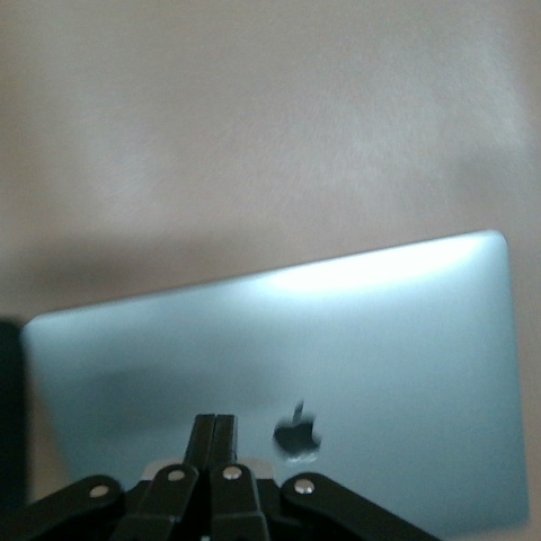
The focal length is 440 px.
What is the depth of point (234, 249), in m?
0.27
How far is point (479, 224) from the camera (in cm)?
27.5
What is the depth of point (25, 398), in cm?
28.0
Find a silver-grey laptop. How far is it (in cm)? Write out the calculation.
Position in the image: (387, 346)
Edges: (64, 457), (517, 374)
Span in pixels = sqrt((517 - 64)**2 + (457 - 374)**2) = 461 px
True span ~ 30.3 cm
Depth = focal length * true span / span in pixels = 440 * 30.3 / 461 = 28.9 cm
